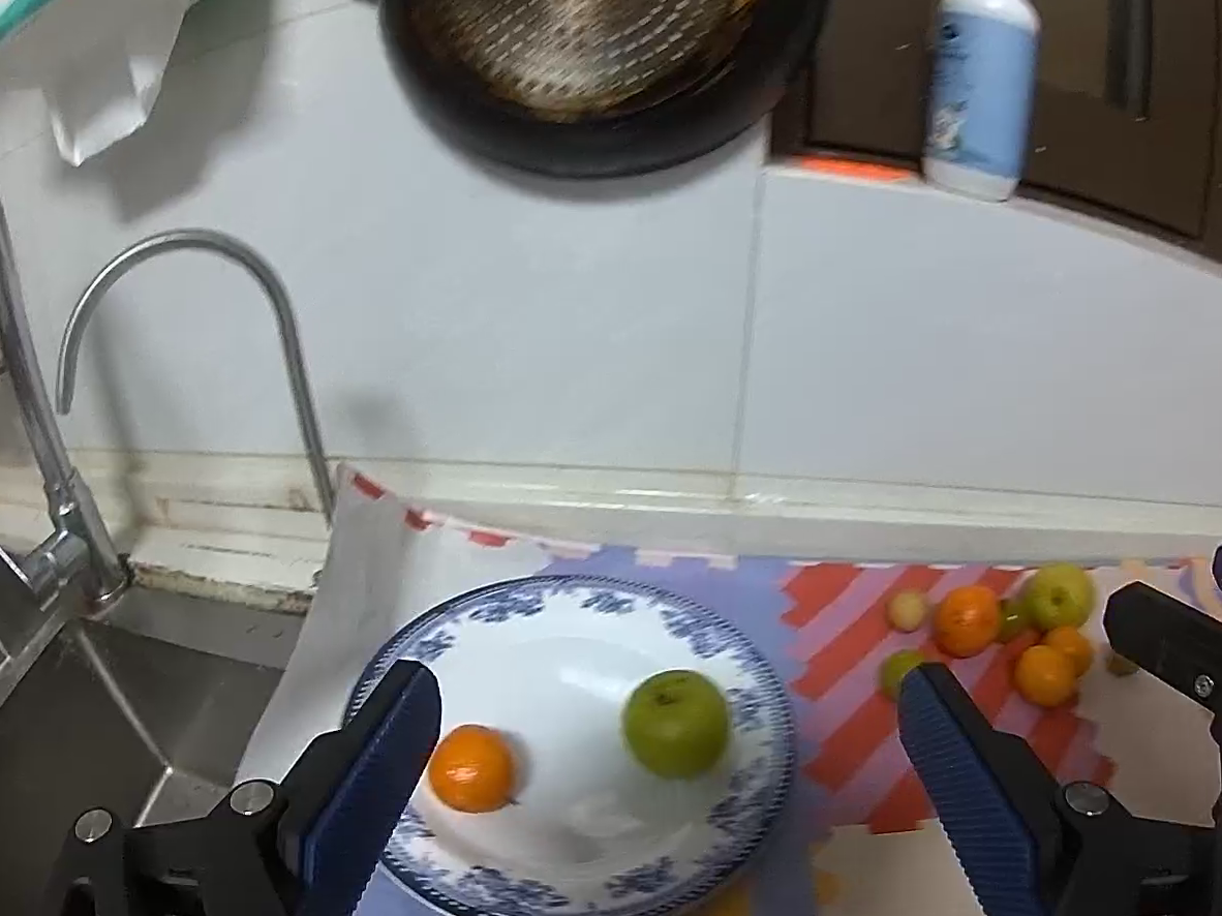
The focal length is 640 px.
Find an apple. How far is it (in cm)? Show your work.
Location: (673, 720)
Opposite edges: (621, 724), (729, 724)
Size in pixels = 729 - 621 = 108 px
Actual size ≈ 4.6 cm
Distance = focal length * actual size / size in pixels = 640 * 4.6 / 108 = 27.3 cm
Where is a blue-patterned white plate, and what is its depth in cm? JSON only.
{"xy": [599, 845], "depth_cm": 23.8}
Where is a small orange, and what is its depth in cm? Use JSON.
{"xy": [471, 766], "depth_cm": 23.6}
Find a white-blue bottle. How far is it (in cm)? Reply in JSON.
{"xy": [988, 28], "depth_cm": 24.3}
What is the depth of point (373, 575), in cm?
32.8
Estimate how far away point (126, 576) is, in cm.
36.7
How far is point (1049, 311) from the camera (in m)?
0.322
